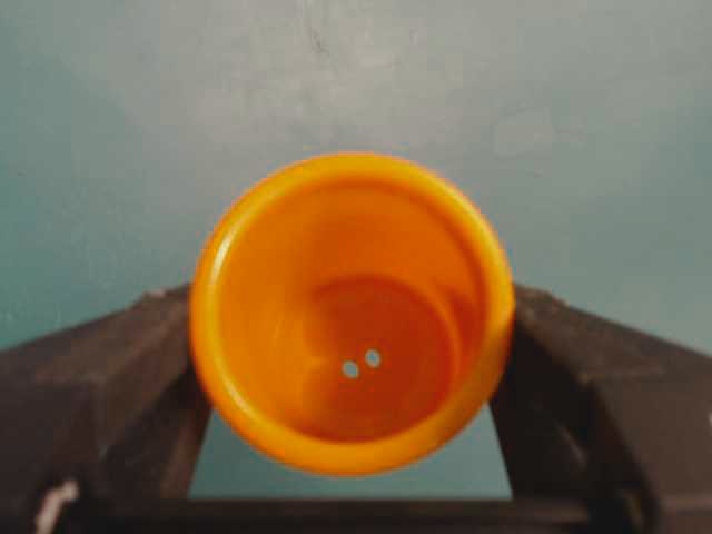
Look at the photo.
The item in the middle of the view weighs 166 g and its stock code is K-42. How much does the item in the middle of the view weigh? 166 g
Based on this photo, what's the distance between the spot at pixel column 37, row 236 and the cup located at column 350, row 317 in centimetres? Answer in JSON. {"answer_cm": 16}
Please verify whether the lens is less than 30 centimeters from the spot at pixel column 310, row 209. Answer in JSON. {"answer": true}
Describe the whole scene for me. An orange cup-like container sits between two dark gripper fingers, with its open end facing the camera. Two small pale oval spots show at the bottom inside it. Behind it is a plain blue-green surface with some faint marks.
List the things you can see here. orange cup, dark gripper fingers, blue-green surface
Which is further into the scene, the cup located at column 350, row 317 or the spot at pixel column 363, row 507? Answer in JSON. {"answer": "cup located at column 350, row 317"}
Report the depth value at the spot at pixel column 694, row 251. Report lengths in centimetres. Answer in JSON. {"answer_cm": 24}
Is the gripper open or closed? The gripper is open, with its fingers spread apart on either side of the orange cup.
